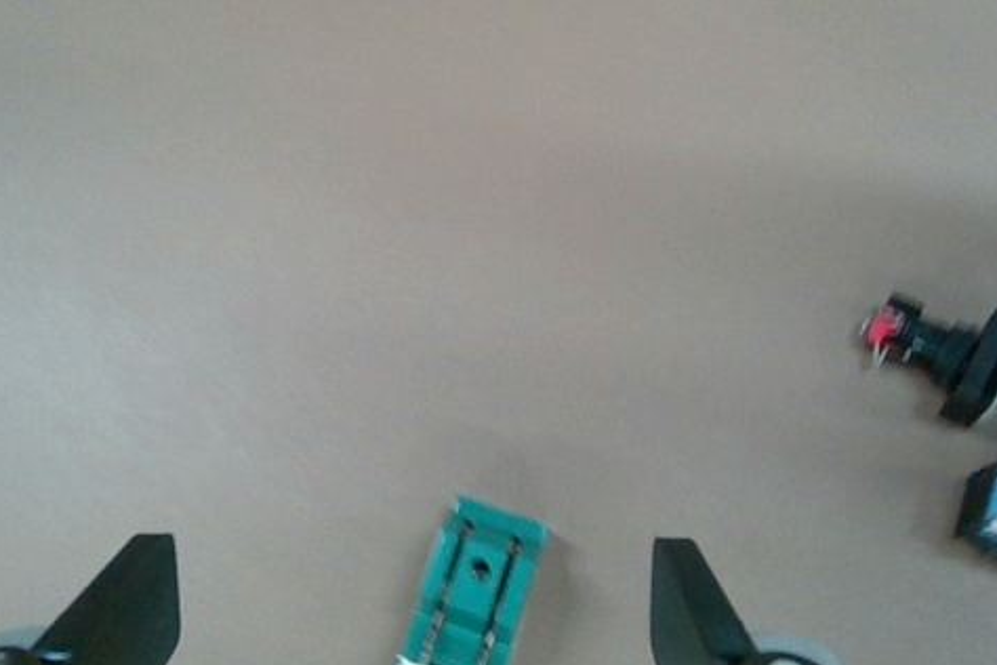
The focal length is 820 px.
Question: How long is a straight line from the fingertips to the load switch at pixel (x=459, y=647) in cm? Round it.
Answer: approximately 19 cm

